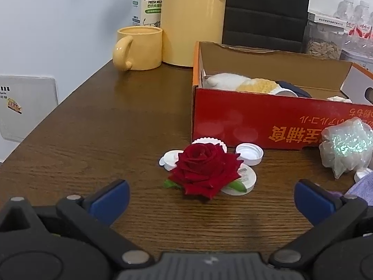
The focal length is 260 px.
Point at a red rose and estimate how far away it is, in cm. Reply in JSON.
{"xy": [205, 169], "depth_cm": 21.0}
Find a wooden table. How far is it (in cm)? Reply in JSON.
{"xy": [131, 122], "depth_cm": 32.7}
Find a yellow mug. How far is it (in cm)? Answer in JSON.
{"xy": [139, 52], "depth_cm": 48.4}
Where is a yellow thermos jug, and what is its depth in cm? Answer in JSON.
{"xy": [195, 1], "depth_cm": 47.8}
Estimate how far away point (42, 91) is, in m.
0.850
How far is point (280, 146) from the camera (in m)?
0.296
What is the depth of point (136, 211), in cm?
20.2
